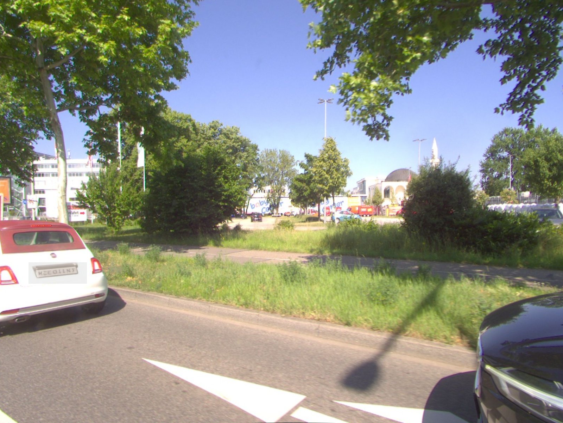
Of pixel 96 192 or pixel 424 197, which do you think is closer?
pixel 424 197

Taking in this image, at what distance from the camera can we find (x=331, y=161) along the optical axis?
22770mm

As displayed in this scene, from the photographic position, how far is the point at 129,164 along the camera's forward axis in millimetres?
59480

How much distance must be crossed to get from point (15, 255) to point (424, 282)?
6571mm

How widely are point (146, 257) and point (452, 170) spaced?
451 inches

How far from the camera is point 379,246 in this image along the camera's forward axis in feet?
43.5

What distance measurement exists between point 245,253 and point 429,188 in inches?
293

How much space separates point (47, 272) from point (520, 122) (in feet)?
29.1

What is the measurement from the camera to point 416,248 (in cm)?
1256

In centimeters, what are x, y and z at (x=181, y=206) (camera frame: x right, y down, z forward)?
(-536, -27, 1859)

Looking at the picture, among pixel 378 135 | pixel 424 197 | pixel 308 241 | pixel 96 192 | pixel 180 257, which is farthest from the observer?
pixel 96 192

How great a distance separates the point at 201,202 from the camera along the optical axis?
63.1ft

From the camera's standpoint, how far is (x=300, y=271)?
6.41m

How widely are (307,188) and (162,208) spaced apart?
21212 mm

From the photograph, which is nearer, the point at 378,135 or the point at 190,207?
the point at 378,135

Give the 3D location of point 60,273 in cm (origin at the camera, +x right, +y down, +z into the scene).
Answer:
(-316, 85, 501)

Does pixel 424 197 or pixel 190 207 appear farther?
pixel 190 207

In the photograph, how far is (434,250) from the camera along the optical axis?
480 inches

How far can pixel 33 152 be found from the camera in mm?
20376

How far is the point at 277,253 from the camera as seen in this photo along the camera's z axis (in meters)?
13.9

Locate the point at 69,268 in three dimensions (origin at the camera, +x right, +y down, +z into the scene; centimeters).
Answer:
(-311, 81, 513)

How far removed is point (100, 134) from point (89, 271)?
1222 cm

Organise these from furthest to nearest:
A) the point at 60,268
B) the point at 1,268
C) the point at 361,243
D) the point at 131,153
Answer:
the point at 131,153
the point at 361,243
the point at 60,268
the point at 1,268
